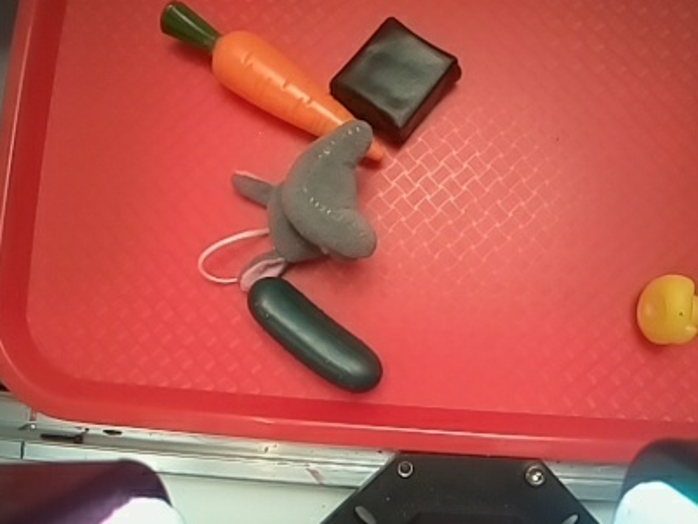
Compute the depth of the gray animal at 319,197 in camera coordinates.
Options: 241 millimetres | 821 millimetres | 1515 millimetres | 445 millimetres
241 millimetres
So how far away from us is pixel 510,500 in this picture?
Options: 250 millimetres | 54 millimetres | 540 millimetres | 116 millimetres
250 millimetres
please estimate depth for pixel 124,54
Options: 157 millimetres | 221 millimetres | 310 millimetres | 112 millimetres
310 millimetres
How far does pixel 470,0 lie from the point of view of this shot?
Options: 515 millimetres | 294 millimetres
294 millimetres
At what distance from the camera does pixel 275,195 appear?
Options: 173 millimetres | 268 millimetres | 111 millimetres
268 millimetres
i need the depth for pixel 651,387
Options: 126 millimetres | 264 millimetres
264 millimetres
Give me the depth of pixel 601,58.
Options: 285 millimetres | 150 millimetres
285 millimetres
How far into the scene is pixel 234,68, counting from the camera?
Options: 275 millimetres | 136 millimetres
275 millimetres
